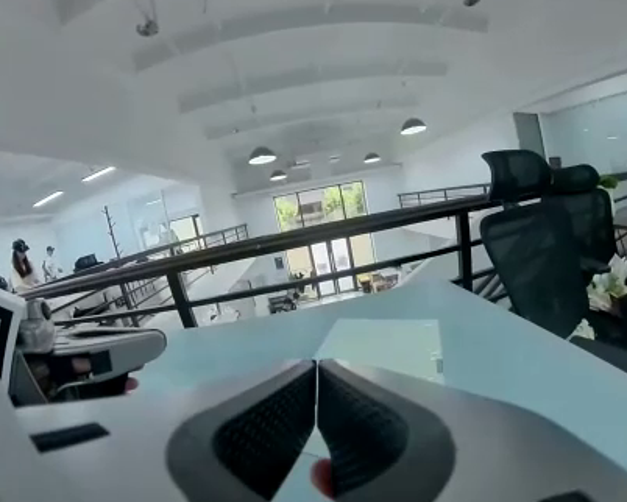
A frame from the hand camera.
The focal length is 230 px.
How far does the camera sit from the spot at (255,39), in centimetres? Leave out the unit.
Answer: 260.1
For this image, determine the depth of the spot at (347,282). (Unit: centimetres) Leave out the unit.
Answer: 920.1
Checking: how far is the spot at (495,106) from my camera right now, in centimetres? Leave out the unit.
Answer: 317.8
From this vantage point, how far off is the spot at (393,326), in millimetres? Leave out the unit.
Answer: 519
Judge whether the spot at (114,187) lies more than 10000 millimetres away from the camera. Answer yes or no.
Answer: no
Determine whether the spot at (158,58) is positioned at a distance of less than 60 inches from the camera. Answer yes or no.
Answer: no
